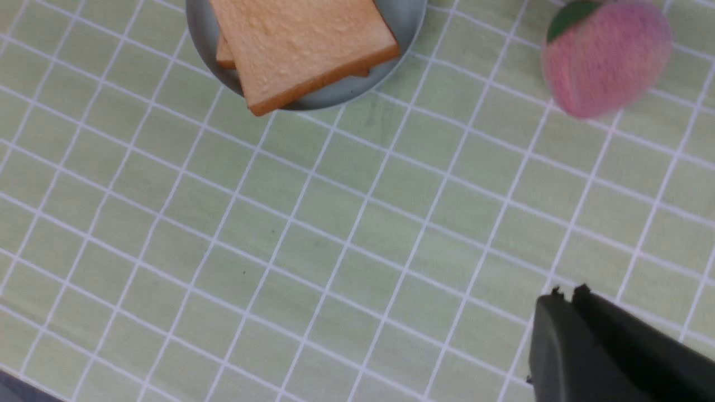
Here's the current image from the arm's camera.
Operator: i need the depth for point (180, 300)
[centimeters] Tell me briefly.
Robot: Looks like 39.9 cm.
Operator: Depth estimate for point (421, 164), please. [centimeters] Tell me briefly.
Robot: Point (421, 164) sits about 38.9 cm away.
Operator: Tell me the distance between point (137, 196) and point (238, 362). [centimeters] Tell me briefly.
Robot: Around 15.6 cm, point to point.
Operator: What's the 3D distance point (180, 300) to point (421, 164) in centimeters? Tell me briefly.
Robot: approx 21.6 cm
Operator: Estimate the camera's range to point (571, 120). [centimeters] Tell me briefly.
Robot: The depth is 38.3 cm.
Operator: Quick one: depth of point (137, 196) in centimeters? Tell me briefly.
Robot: The depth is 41.2 cm.
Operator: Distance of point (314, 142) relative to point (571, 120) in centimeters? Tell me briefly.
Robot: roughly 19.7 cm
